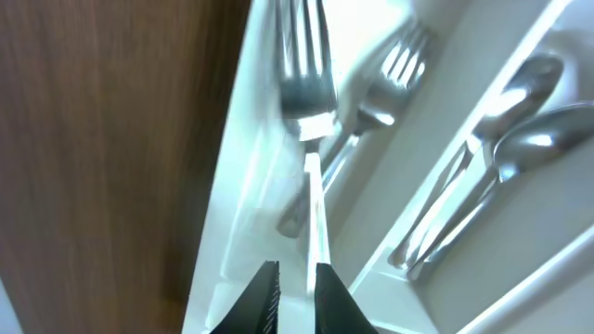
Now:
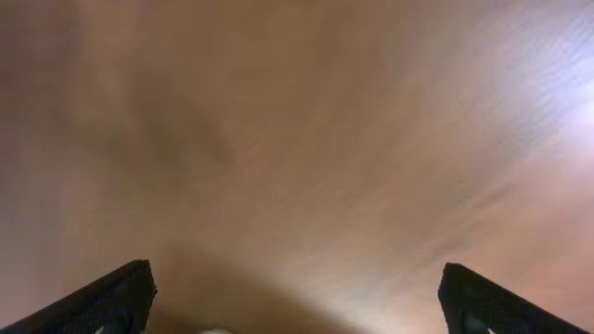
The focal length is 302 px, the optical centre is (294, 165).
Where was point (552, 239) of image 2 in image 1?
out of view
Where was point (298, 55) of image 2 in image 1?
out of view
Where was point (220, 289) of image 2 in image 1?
out of view
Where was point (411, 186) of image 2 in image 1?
out of view
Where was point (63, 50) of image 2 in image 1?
out of view
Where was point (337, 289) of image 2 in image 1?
out of view
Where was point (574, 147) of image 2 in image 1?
out of view
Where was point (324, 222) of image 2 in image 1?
out of view
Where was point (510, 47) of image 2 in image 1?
out of view
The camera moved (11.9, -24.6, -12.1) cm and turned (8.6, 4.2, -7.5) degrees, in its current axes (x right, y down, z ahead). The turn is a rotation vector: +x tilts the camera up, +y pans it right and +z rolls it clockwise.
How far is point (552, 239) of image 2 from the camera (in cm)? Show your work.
Same point in image 1: out of view, so can't triangulate
Estimated depth ≈ 21.8 cm
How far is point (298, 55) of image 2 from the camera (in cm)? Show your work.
Same point in image 1: out of view, so can't triangulate
Estimated depth ≈ 18.8 cm
